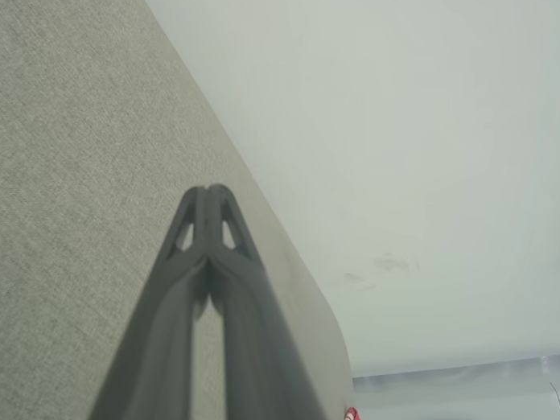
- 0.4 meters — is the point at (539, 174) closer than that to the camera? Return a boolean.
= false
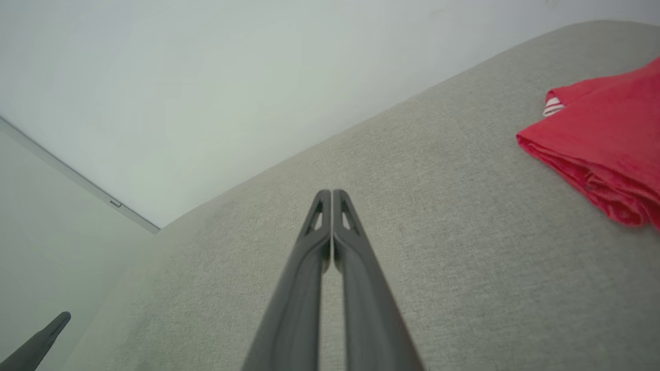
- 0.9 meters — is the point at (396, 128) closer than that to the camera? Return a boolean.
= true
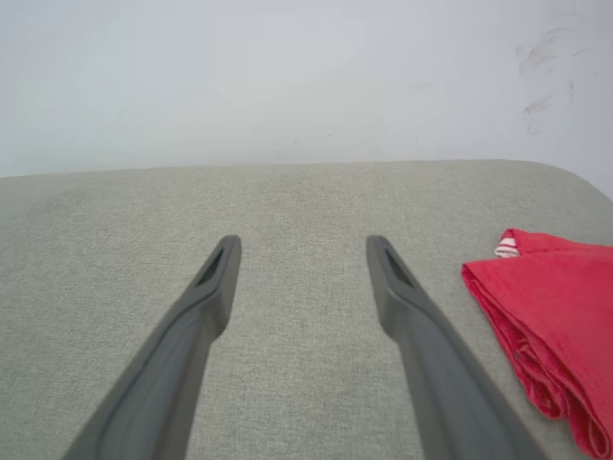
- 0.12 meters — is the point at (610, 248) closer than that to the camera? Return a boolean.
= false
